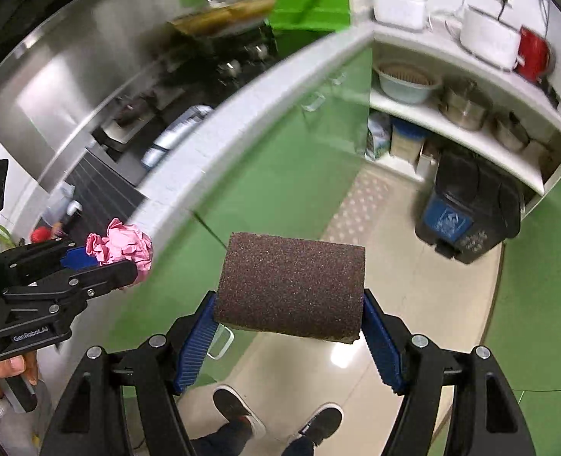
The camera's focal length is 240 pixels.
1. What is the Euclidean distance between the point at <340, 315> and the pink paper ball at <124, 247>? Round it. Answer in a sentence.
The 3D distance between the point at <340, 315> and the pink paper ball at <124, 247> comes to 14 cm.
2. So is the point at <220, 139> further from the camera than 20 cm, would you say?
yes
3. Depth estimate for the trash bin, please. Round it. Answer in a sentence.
The trash bin has a depth from the camera of 61 cm.
